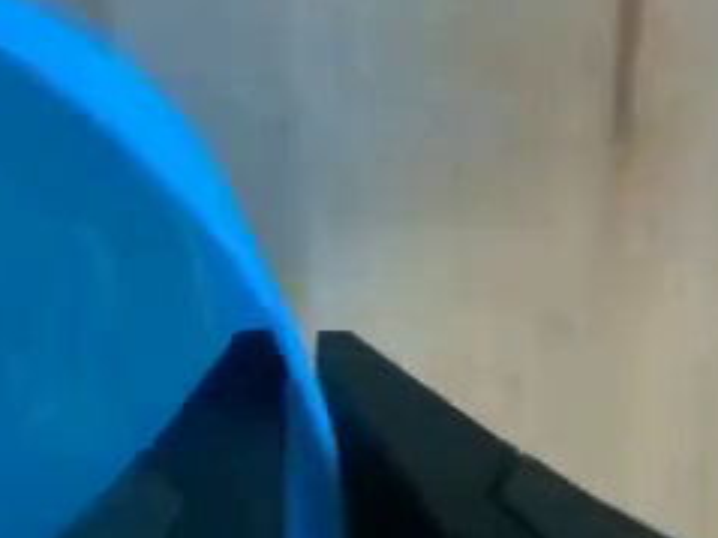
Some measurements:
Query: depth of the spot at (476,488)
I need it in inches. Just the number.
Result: 2.9
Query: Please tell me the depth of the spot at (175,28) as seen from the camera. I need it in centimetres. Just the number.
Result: 11.6
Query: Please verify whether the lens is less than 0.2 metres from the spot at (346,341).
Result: yes
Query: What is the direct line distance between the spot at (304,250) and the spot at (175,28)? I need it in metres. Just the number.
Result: 0.033
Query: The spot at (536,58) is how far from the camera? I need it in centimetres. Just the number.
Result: 11.8
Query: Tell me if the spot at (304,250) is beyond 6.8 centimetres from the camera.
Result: yes
